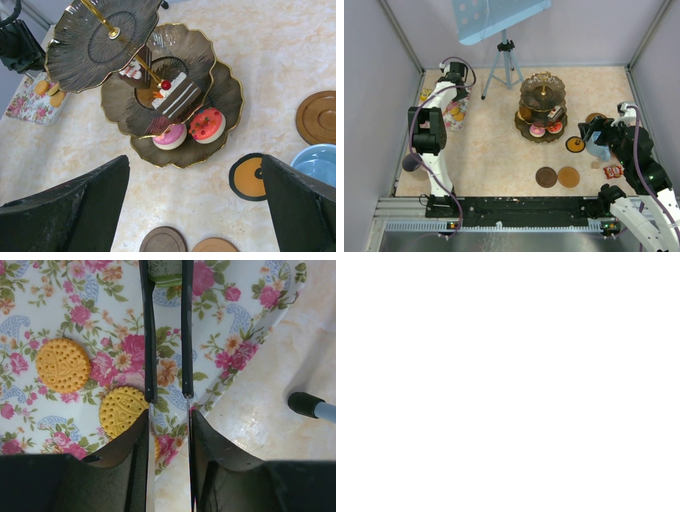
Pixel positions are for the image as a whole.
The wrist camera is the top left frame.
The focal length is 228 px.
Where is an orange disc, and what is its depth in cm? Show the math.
Pixel: (247, 177)
Endpoints: (245, 155), (248, 200)
Span in the image = √((248 - 245)² + (200 - 155)²) = 45 px
Real span ≈ 7.6 cm
Distance = focal length · real span / span in the image = 228 · 7.6 / 45 = 38.5 cm
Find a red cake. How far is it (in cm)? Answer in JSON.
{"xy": [206, 125], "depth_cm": 40.5}
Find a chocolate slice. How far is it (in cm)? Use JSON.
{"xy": [177, 97], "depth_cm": 31.2}
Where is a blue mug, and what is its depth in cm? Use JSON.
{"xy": [330, 167], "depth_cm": 34.3}
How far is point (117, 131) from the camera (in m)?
0.527
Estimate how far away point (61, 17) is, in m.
0.299
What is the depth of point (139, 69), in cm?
35.6
